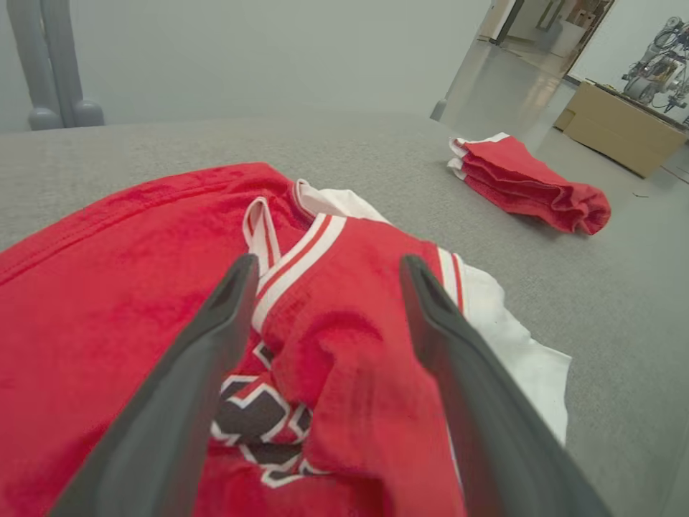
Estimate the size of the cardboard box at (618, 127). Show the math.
Real size: about 61.8 cm
Edges: (570, 101), (670, 155)
Size in pixels = sqrt((670 - 570)^2 + (155 - 101)^2) = 114 px
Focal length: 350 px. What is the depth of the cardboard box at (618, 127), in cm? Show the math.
Distance from the camera = focal length * real size / size in pixels = 350 * 61.8 / 114 = 189.7 cm
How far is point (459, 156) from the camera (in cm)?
39.4
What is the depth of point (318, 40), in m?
0.715
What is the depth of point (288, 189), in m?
0.248
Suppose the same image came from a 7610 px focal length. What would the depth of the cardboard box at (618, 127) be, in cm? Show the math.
Distance from the camera = focal length * real size / size in pixels = 7610 * 61.8 / 114 = 4125.4 cm
